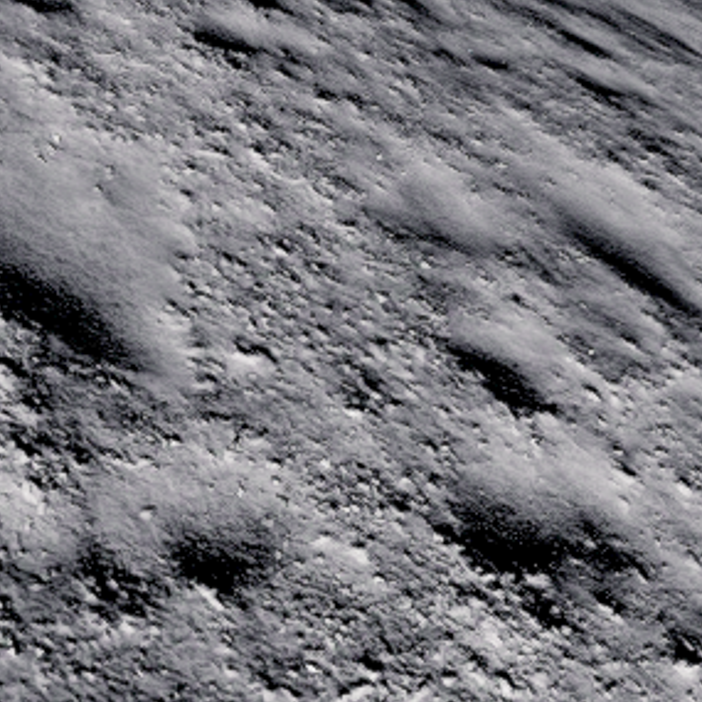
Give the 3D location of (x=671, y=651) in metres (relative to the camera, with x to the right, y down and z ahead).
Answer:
(1.36, 1.28, 3.66)

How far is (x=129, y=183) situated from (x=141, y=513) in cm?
201

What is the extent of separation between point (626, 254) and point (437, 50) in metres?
2.65

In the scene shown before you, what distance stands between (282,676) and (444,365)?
6.33ft

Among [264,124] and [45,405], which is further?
[264,124]

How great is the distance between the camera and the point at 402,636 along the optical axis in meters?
3.16

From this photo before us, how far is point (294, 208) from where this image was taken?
468 cm

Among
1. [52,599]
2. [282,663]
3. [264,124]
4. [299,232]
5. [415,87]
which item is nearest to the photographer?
[52,599]

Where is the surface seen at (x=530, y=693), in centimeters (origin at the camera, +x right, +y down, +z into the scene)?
(68, 131, 324)

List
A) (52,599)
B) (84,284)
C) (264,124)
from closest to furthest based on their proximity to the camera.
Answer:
1. (52,599)
2. (84,284)
3. (264,124)

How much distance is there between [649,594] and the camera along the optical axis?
383 cm

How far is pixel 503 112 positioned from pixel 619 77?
240cm

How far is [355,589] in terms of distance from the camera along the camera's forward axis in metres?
3.21

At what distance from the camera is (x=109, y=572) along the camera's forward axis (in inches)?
111

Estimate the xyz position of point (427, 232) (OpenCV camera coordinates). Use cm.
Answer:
(47, -77, 507)

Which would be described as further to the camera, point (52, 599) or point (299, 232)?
point (299, 232)

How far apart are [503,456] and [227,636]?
1727 mm

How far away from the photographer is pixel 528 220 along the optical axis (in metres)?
5.67

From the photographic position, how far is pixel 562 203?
19.8ft

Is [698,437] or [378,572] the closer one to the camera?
[378,572]

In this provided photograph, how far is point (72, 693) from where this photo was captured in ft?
8.34

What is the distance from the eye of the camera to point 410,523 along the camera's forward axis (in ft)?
11.6

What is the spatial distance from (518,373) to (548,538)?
1.02 m
